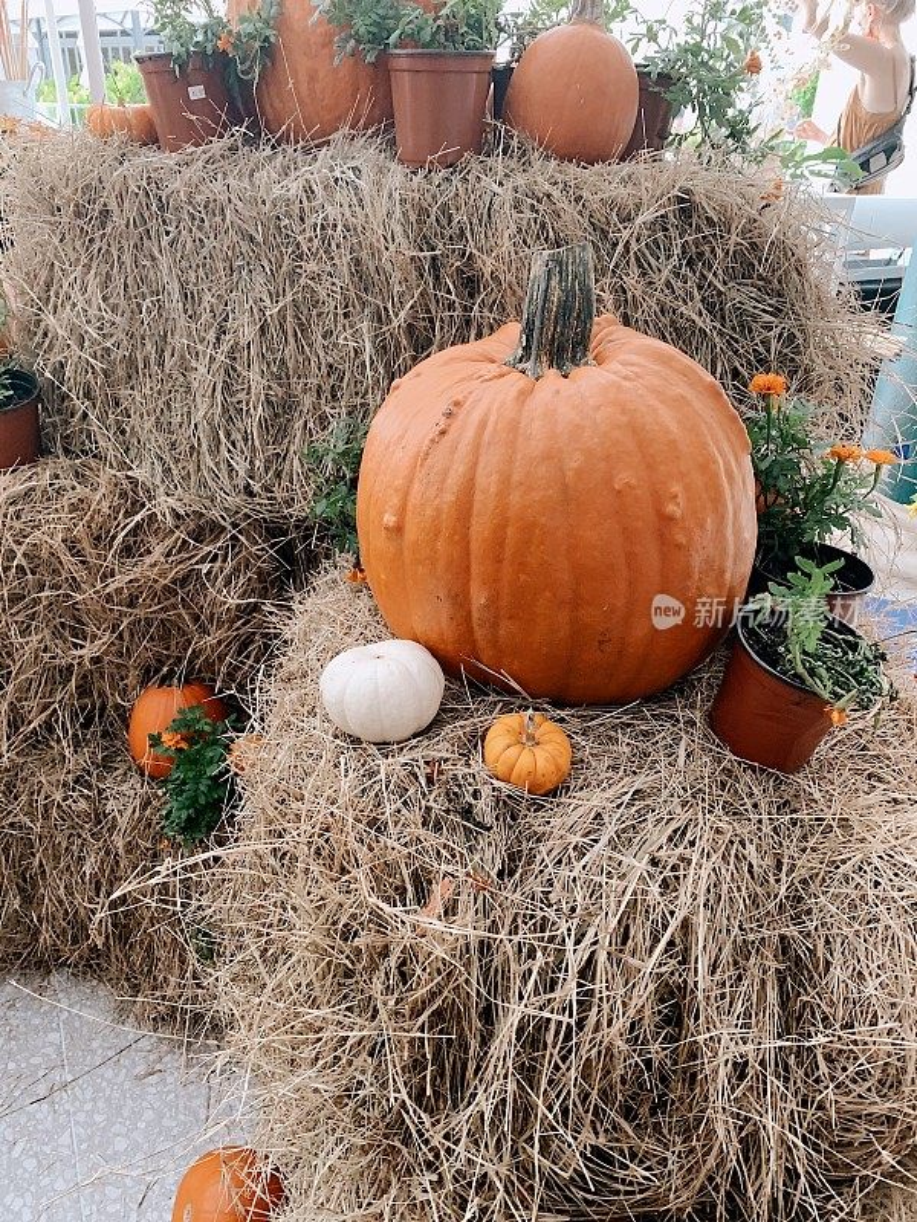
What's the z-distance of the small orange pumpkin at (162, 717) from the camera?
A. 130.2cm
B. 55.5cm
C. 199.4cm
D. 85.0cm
A
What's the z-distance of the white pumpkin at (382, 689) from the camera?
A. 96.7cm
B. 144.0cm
A
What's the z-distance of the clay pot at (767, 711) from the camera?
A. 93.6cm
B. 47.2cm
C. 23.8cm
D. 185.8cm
A
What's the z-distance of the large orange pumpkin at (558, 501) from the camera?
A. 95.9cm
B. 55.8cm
A
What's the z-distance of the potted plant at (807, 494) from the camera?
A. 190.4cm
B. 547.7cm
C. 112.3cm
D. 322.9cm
C
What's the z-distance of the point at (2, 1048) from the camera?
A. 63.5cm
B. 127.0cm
B
